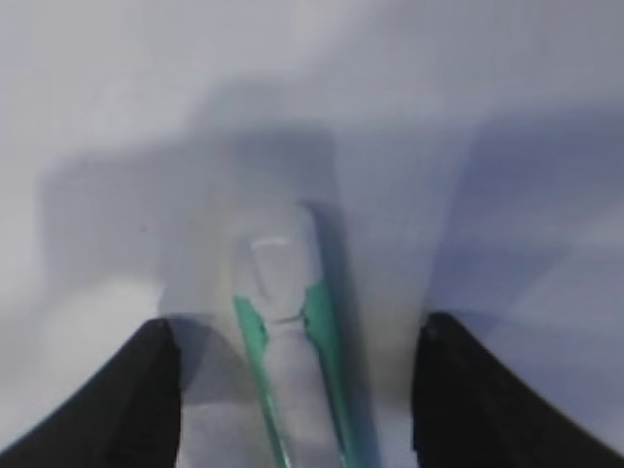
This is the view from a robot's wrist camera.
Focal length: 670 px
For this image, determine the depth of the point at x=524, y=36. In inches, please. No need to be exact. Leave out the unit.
4
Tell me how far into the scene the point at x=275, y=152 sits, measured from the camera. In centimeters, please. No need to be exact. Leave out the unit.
12
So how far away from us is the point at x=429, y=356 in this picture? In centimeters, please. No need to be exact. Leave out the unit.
11
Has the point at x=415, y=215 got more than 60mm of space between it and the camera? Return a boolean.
true
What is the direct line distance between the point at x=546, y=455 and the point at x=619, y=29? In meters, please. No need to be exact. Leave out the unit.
0.07
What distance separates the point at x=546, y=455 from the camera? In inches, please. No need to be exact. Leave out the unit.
3
